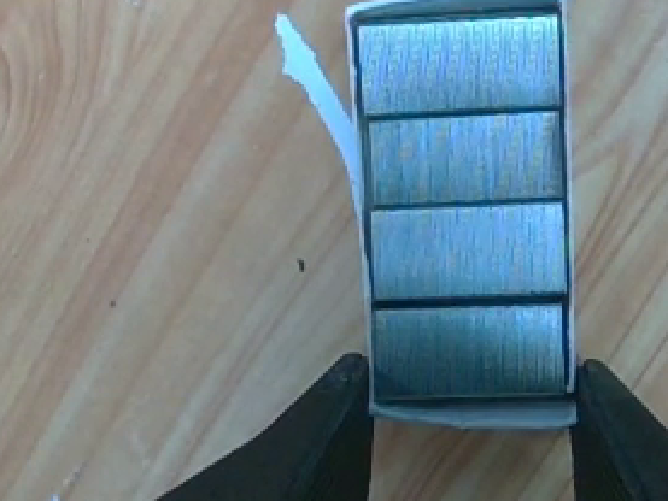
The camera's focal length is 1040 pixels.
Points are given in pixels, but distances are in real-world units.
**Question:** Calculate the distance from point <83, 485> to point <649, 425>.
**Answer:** About 9.3 centimeters

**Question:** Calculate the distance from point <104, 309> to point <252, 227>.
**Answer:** About 2.6 centimeters

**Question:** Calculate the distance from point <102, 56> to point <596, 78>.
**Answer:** About 7.3 centimeters

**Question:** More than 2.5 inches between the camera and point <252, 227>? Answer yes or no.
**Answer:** Yes

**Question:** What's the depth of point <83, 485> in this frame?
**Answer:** About 16.7 centimeters

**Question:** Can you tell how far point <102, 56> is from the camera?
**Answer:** About 16.0 centimeters

